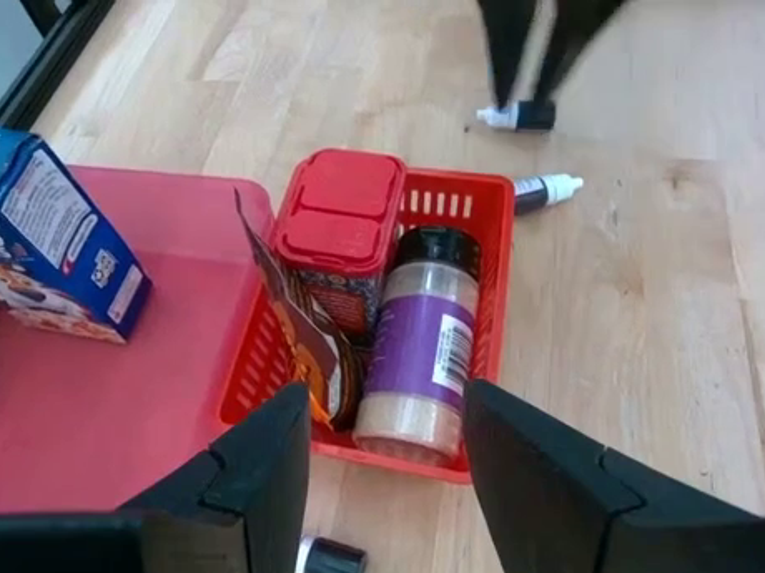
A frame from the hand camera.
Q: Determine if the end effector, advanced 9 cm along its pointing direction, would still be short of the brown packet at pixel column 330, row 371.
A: no
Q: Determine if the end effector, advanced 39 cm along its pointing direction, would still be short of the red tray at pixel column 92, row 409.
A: no
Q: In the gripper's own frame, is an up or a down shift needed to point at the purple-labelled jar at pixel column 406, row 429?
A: down
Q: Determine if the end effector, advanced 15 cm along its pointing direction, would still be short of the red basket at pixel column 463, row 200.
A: yes
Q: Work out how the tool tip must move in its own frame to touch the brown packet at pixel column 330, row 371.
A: 1.1 cm left, 3.0 cm down, 7.1 cm forward
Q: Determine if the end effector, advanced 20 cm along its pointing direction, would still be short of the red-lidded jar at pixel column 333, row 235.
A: no
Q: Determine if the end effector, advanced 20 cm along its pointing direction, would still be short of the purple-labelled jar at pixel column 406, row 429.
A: no
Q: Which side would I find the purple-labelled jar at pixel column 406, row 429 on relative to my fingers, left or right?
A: right
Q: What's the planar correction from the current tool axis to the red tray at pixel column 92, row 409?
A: 14.3 cm left, 10.1 cm down
